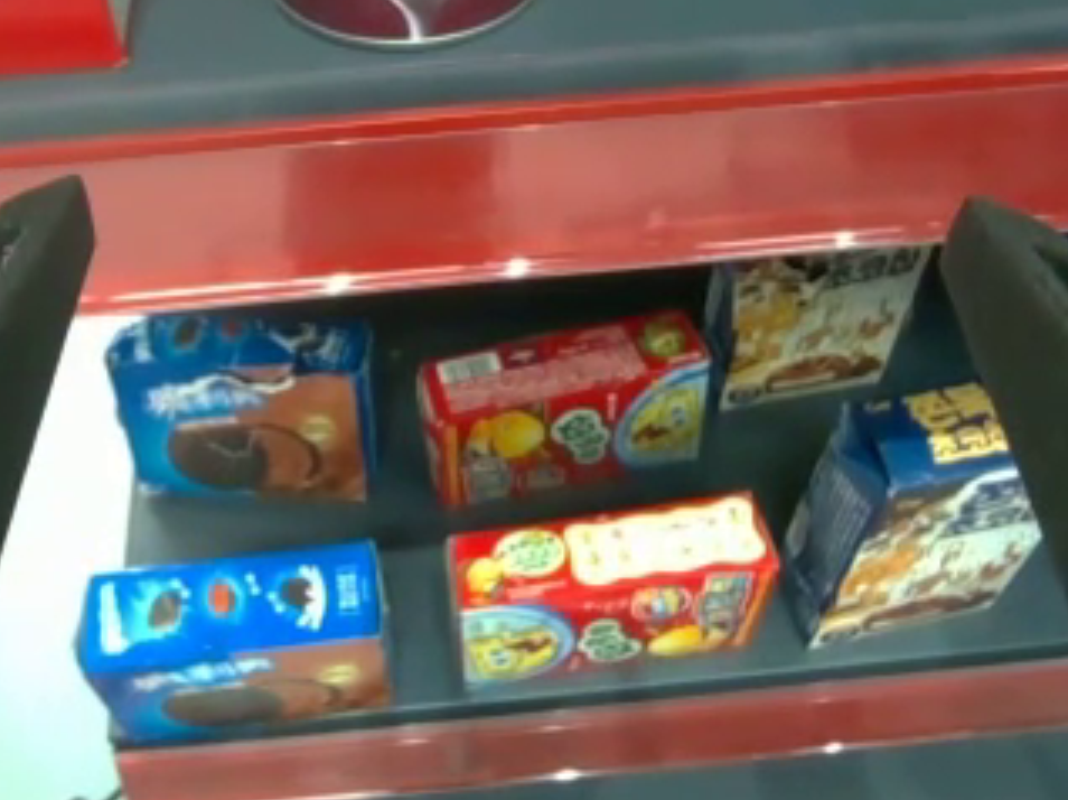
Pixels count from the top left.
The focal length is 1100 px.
How long is the orange box at 589,593, measured along its longest visible side?

0.139 m

